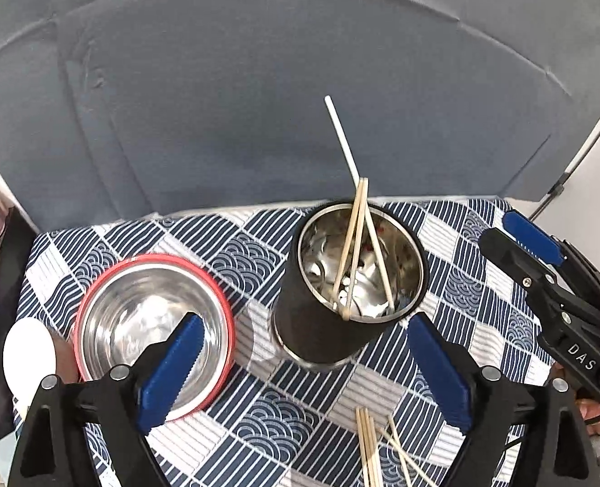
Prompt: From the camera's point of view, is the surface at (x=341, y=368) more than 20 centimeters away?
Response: Yep.

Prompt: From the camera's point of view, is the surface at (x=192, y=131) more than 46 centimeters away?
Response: Nope.

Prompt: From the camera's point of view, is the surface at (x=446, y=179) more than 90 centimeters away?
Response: Nope.

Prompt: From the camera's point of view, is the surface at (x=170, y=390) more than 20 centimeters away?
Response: Nope.

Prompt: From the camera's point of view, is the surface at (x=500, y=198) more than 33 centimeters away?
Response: Yep.

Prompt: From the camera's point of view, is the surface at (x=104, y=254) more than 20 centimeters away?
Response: Yep.

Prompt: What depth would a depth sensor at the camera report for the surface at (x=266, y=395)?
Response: Approx. 27.4 centimeters.

